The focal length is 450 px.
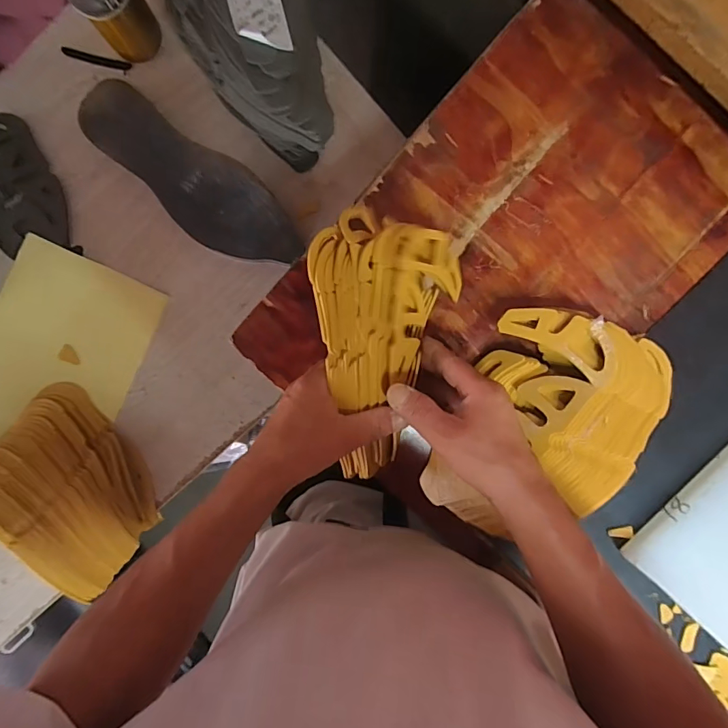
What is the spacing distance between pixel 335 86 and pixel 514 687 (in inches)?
26.11

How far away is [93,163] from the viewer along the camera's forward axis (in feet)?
1.911

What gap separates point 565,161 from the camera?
1.550 feet

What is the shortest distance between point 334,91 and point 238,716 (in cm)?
66.4

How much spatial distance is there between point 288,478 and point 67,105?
58.2 cm

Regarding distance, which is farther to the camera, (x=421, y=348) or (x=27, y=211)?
(x=27, y=211)

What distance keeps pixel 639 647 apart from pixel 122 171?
730 millimetres

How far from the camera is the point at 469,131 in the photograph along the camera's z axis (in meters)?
0.470

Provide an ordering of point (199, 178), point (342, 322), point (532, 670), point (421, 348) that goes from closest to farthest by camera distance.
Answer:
point (532, 670) → point (342, 322) → point (421, 348) → point (199, 178)

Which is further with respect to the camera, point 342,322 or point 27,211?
point 27,211

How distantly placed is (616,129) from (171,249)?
0.539m

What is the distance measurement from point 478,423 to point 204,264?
0.431 metres

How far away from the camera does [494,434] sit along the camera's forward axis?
0.354 m

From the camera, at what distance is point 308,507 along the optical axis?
1.788ft

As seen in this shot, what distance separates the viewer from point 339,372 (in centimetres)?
39.0

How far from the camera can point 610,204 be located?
471 mm

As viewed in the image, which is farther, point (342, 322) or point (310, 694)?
point (342, 322)

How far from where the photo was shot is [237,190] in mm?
570

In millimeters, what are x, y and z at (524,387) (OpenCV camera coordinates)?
(155, 23, 450)

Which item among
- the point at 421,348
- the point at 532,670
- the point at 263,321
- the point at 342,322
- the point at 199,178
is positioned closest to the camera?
the point at 532,670

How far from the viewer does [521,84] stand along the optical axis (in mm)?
465

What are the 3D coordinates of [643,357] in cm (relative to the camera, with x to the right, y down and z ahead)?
(26.1, -0.6, 44.0)

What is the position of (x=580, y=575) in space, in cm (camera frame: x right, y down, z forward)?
(15.3, 15.1, 32.9)
